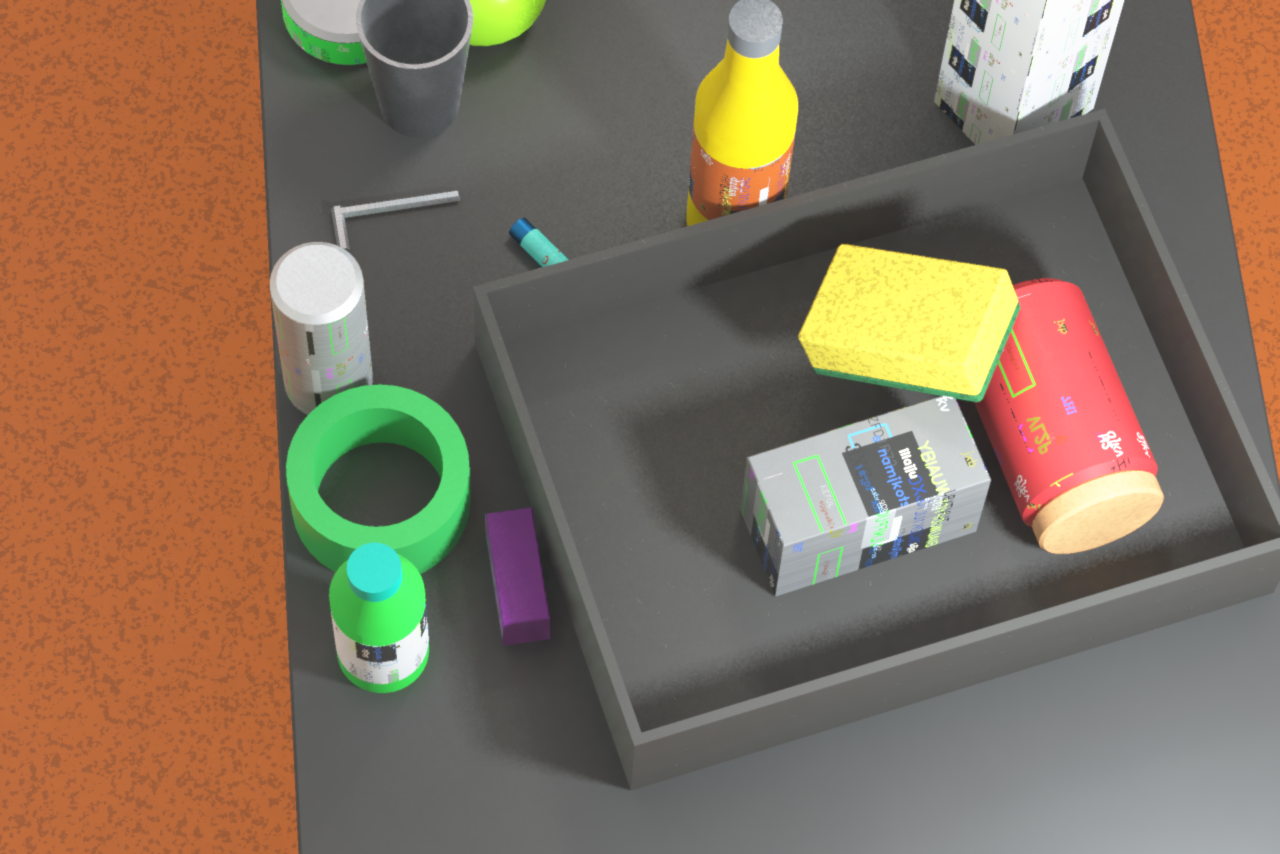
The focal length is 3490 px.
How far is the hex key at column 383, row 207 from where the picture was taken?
about 2.15 m

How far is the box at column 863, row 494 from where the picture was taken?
about 1.99 m

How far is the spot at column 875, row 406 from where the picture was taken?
about 2.10 m

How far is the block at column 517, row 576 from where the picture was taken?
about 2.02 m

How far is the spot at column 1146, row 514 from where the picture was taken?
about 2.04 m

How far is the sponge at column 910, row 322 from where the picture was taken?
about 2.01 m

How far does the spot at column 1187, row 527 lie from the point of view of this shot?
about 2.07 m

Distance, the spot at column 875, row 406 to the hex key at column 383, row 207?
about 0.33 m

